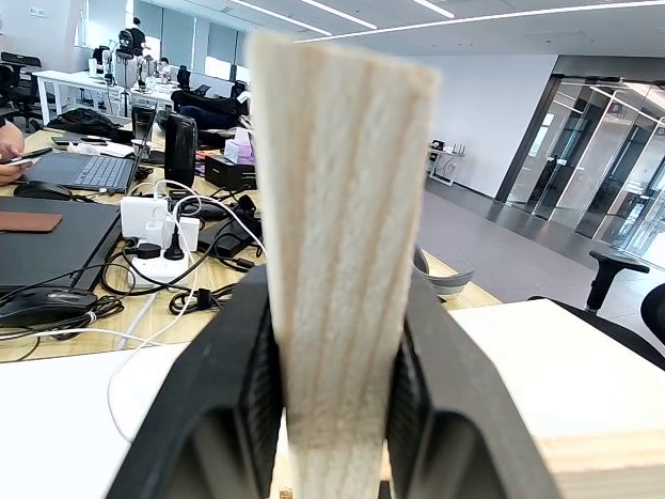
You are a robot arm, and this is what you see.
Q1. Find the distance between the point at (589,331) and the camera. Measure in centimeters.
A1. about 74.5cm

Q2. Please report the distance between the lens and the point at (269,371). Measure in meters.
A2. about 0.062m

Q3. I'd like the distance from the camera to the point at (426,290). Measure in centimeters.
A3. about 7.4cm

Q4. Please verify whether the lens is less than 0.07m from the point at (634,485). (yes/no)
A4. no

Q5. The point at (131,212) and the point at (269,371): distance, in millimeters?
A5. about 640mm

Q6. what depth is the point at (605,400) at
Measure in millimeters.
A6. about 537mm

